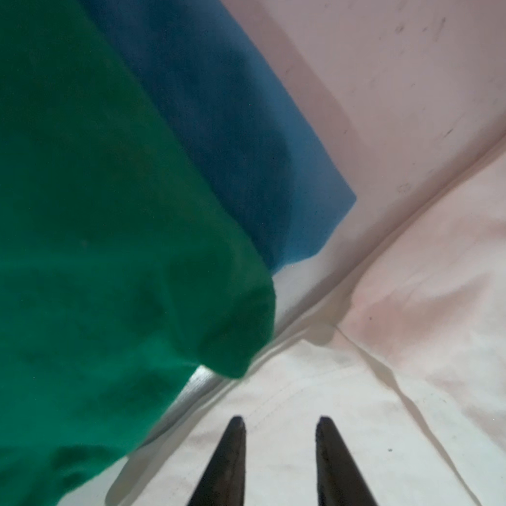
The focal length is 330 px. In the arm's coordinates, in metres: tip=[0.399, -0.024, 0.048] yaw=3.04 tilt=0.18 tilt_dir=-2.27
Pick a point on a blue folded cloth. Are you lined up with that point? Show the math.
Blue folded cloth: at (240, 117)
Spot straight below the gripper: (268, 364)
Offset right in the picture: about -0.006 m
Offset up in the picture: about 0.083 m
Picture right, in the arm's axes = (cos(yaw), sin(yaw)) = (cos(3.04), sin(3.04)) = (-0.995, 0.101)
Picture up, in the arm's axes = (-sin(yaw), cos(yaw)) = (-0.101, -0.995)
Move = offset right * picture right + offset up * picture up = -0.006 * (-0.995, 0.101) + 0.083 * (-0.101, -0.995) = (-0.002, -0.083) m
Target = tip + move = (0.399, -0.024) + (-0.002, -0.083) = (0.397, -0.107) m
Length of the move = sqrt((-0.002)^2 + (-0.083)^2) = 0.083 m
Lined up (within 0.02 m)? 0.083 >= 0.02, so no
